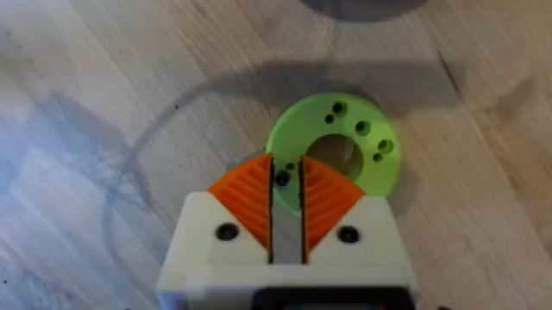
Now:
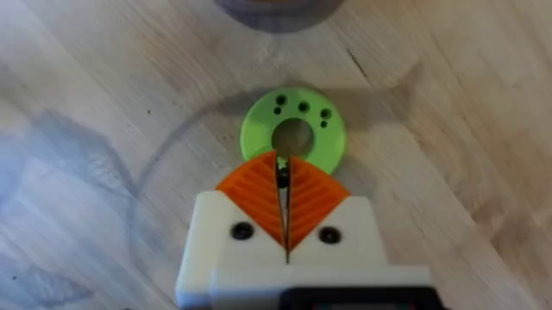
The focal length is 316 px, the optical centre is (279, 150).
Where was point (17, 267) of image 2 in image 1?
[8, 269]
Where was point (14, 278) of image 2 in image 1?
[4, 282]
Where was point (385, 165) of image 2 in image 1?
[462, 204]
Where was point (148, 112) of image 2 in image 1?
[176, 107]
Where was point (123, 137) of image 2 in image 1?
[143, 134]
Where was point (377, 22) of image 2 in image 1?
[484, 19]
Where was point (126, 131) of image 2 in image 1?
[146, 127]
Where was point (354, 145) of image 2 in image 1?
[427, 175]
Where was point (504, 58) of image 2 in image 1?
out of view
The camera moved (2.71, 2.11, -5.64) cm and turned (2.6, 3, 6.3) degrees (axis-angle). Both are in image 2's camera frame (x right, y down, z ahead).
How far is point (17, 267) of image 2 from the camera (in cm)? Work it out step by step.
Match in image 1: (8, 269)
Lens distortion: small
With the camera's turn undone = (8, 269) rotated by (-2.6, -3, -6.3) degrees = (-11, 324)
Disparity in y = 324 - 267 = 57 px
Pixels from centre = 324 - 150 = 174 px
Depth = (focal length · move down - pixels from centre · move ahead) / disparity = (316 · 2.11 - 174 · (-5.64)) / 57 = (666.76 - (-981.36)) / 57 = 1648.12 / 57 = 28.9 cm
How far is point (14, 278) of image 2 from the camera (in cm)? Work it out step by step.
Match in image 1: (4, 282)
Lens distortion: small
With the camera's turn undone = (4, 282) rotated by (-2.6, -3, -6.3) degrees = (-15, 339)
Disparity in y = 339 - 278 = 61 px
Pixels from centre = 339 - 150 = 189 px
Depth = (focal length · move down - pixels from centre · move ahead) / disparity = (316 · 2.11 - 189 · (-5.64)) / 61 = (666.76 - (-1065.96)) / 61 = 1732.72 / 61 = 28.4 cm
